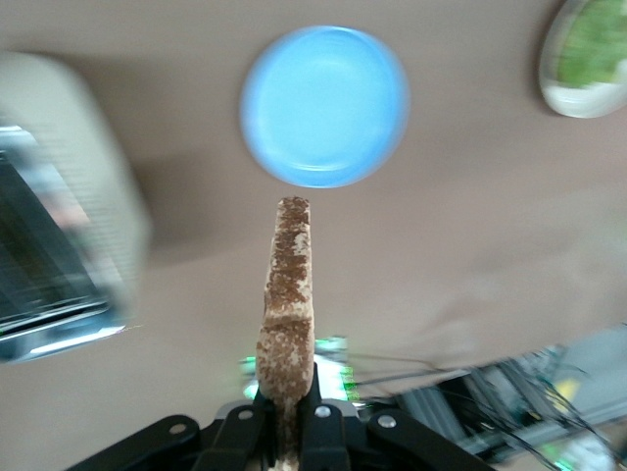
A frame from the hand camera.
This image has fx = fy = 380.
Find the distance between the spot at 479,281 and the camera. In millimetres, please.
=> 759 mm.
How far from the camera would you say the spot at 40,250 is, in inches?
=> 12.8 in.
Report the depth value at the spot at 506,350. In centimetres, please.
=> 93.8 cm.
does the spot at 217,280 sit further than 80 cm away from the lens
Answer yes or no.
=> No.
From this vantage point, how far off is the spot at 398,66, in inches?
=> 19.0 in.
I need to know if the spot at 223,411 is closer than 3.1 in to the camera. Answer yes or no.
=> No.
